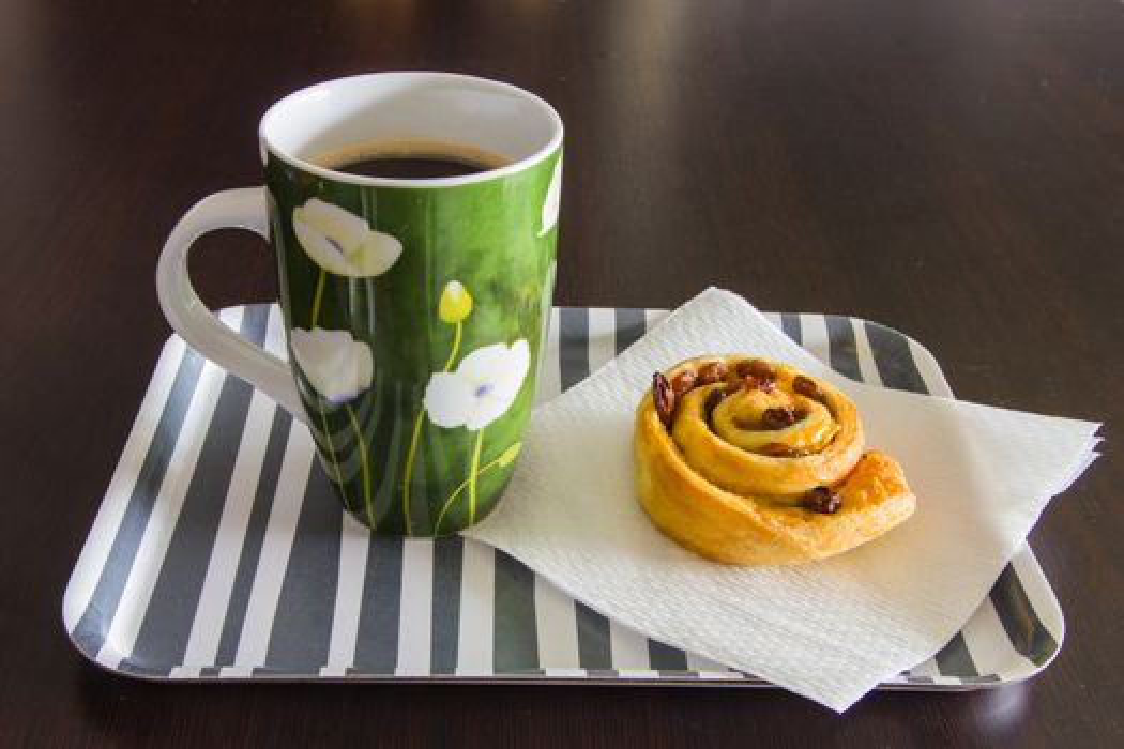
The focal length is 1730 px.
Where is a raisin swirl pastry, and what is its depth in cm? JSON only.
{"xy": [761, 463], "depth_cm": 52.8}
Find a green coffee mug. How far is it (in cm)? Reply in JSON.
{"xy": [397, 283], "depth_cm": 47.5}
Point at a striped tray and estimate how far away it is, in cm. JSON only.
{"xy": [337, 589], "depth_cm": 50.9}
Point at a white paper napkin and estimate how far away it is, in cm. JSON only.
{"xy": [784, 602], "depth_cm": 51.1}
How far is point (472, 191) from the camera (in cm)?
46.8
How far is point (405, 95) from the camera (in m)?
0.534
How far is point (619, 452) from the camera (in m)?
0.572
